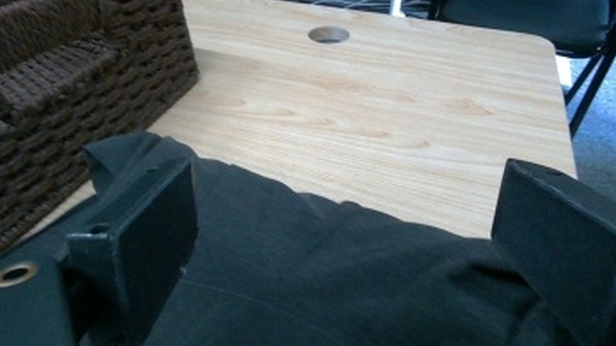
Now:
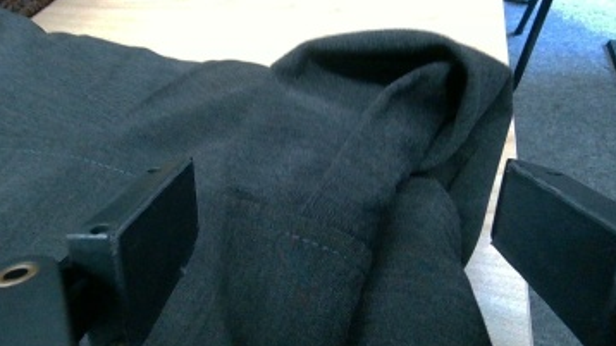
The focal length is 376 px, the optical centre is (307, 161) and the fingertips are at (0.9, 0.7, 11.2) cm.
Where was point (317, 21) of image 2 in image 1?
[405, 158]
